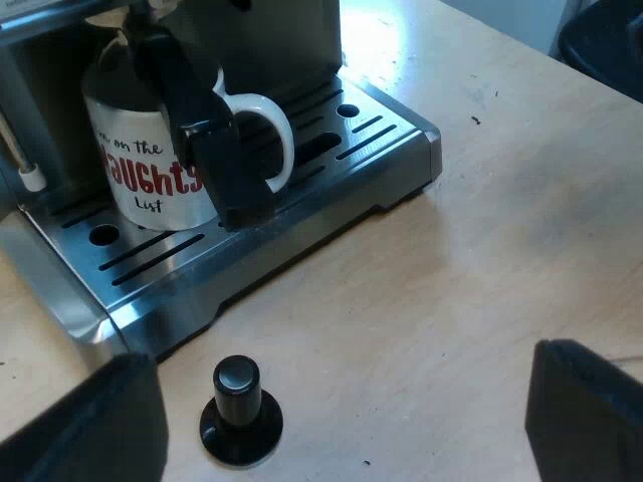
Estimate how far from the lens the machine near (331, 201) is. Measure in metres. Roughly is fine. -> About 0.44 m from the camera.
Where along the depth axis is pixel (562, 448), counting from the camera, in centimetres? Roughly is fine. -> I'd estimate 11 cm.
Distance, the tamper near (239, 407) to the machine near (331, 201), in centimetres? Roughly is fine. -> About 17 cm apart.
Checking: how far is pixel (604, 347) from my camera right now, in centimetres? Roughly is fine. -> 43 cm.
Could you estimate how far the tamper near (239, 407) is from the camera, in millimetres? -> I'd say 328 mm.
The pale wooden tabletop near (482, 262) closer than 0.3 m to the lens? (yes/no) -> No
